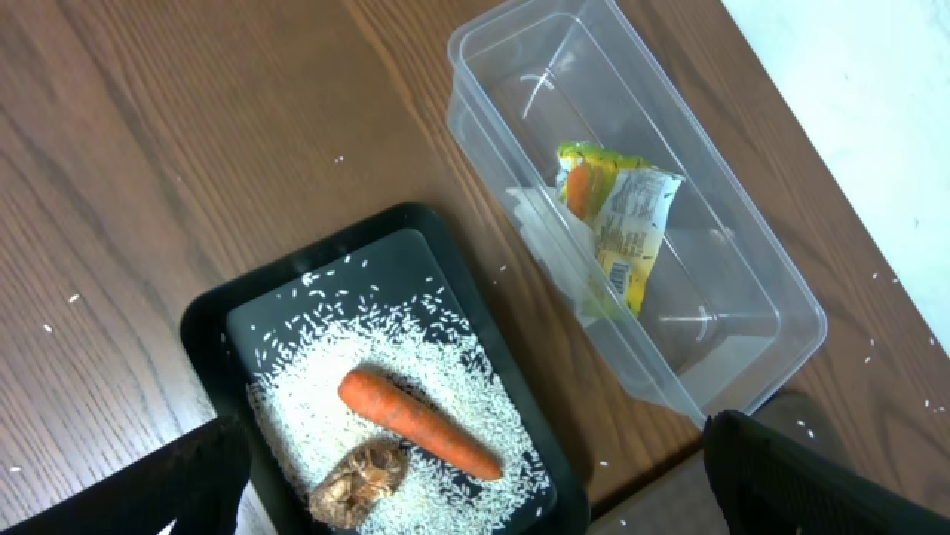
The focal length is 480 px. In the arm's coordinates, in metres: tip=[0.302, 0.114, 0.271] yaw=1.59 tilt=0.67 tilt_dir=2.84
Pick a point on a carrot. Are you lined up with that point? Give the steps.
Carrot: at (371, 396)
Going straight down, the gripper lands at: (385, 374)
Gap right in the picture: about -0.010 m
Gap up in the picture: about -0.014 m
Picture right, in the arm's axes = (cos(yaw), sin(yaw)) = (cos(1.59), sin(1.59)) = (-0.019, 1.000)
Picture up, in the arm's axes = (-sin(yaw), cos(yaw)) = (-1.000, -0.019)
Move = gap right * picture right + gap up * picture up = -0.010 * (-0.019, 1.000) + (-0.014) * (-1.000, -0.019) = (0.014, -0.010) m
Goal = tip + move = (0.302, 0.114) + (0.014, -0.010) = (0.316, 0.104) m
Distance to move = sqrt(0.014^2 + (-0.010)^2) = 0.017 m
Lined up (within 0.02 m)? 0.017 < 0.02, so yes
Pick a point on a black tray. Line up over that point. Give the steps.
Black tray: at (223, 370)
Going straight down, the gripper lands at: (385, 374)
Gap right in the picture: about -0.111 m
Gap up in the picture: about 0.002 m
Picture right, in the arm's axes = (cos(yaw), sin(yaw)) = (cos(1.59), sin(1.59)) = (-0.019, 1.000)
Picture up, in the arm's axes = (-sin(yaw), cos(yaw)) = (-1.000, -0.019)
Move = gap right * picture right + gap up * picture up = -0.111 * (-0.019, 1.000) + 0.002 * (-1.000, -0.019) = (0.000, -0.111) m
Goal = tip + move = (0.302, 0.114) + (0.000, -0.111) = (0.302, 0.003) m
Distance to move = sqrt(0.000^2 + (-0.111)^2) = 0.111 m
Lined up already (within 0.02 m)? 0.111 >= 0.02, so no
